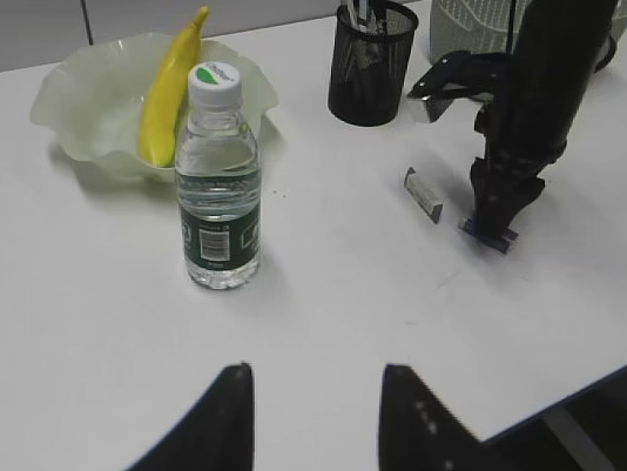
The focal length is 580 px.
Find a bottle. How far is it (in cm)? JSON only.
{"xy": [218, 184], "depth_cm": 37.5}
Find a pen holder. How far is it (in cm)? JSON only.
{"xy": [371, 64], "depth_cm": 56.8}
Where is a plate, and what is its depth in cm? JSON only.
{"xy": [81, 109], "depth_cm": 55.4}
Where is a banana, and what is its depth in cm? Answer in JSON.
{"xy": [168, 85], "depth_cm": 55.3}
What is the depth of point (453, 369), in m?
0.416
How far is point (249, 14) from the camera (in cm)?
73.0
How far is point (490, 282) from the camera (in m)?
0.477
